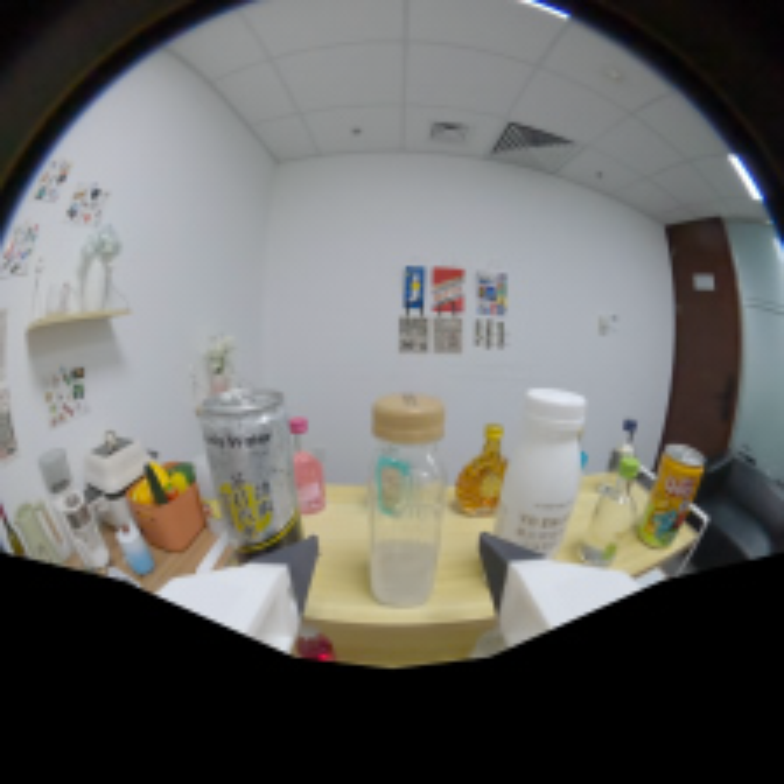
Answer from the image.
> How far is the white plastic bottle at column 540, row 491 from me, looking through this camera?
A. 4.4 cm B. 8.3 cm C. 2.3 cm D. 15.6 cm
D
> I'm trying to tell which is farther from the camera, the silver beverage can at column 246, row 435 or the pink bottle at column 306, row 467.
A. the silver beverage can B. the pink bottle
B
